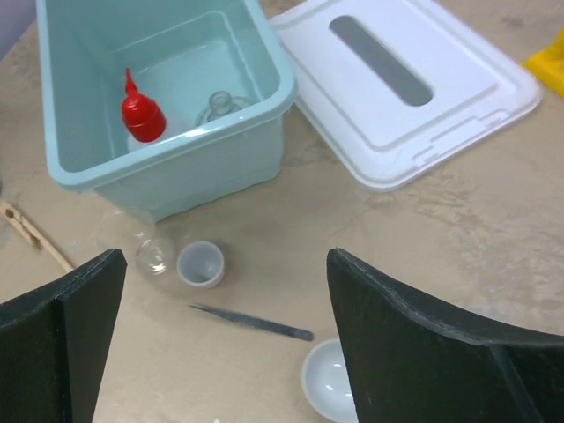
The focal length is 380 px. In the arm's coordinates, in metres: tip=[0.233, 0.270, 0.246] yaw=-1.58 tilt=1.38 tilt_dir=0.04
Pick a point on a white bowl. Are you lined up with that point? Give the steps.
White bowl: pixel (327, 388)
Spot straight below the gripper: (286, 348)
Gap right in the picture ≈ 0.033 m
Gap up in the picture ≈ -0.036 m
Picture right, in the arm's axes = (cos(yaw), sin(yaw)) = (cos(-1.58), sin(-1.58)) = (-0.009, -1.000)
Picture up, in the arm's axes = (-sin(yaw), cos(yaw)) = (1.000, -0.009)
Move = gap right × picture right + gap up × picture up = 0.033 × (-0.009, -1.000) + (-0.036) × (1.000, -0.009) = (-0.036, -0.033) m
New position = tip + move = (0.233, 0.270) + (-0.036, -0.033) = (0.197, 0.237) m
Length of the move = √((-0.036)² + (-0.033)²) = 0.049 m
Lined up (within 0.02 m)? 0.049 ≥ 0.02, so no
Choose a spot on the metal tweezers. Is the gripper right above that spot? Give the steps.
Metal tweezers: pixel (231, 316)
Spot straight below the gripper: (286, 348)
Gap right in the picture ≈ -0.051 m
Gap up in the picture ≈ 0.031 m
Picture right, in the arm's axes = (cos(yaw), sin(yaw)) = (cos(-1.58), sin(-1.58)) = (-0.009, -1.000)
Picture up, in the arm's axes = (-sin(yaw), cos(yaw)) = (1.000, -0.009)
Move = gap right × picture right + gap up × picture up = -0.051 × (-0.009, -1.000) + 0.031 × (1.000, -0.009) = (0.031, 0.051) m
New position = tip + move = (0.233, 0.270) + (0.031, 0.051) = (0.264, 0.321) m
Length of the move = √(0.031² + 0.051²) = 0.060 m
Lined up (within 0.02 m)? 0.060 ≥ 0.02, so no
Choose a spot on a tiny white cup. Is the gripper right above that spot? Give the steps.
Tiny white cup: pixel (199, 264)
Spot straight below the gripper: (286, 348)
Gap right in the picture ≈ -0.079 m
Gap up in the picture ≈ 0.078 m
Picture right, in the arm's axes = (cos(yaw), sin(yaw)) = (cos(-1.58), sin(-1.58)) = (-0.009, -1.000)
Picture up, in the arm's axes = (-sin(yaw), cos(yaw)) = (1.000, -0.009)
Move = gap right × picture right + gap up × picture up = -0.079 × (-0.009, -1.000) + 0.078 × (1.000, -0.009) = (0.079, 0.078) m
New position = tip + move = (0.233, 0.270) + (0.079, 0.078) = (0.312, 0.348) m
Length of the move = √(0.079² + 0.078²) = 0.111 m
Lined up (within 0.02 m)? 0.111 ≥ 0.02, so no
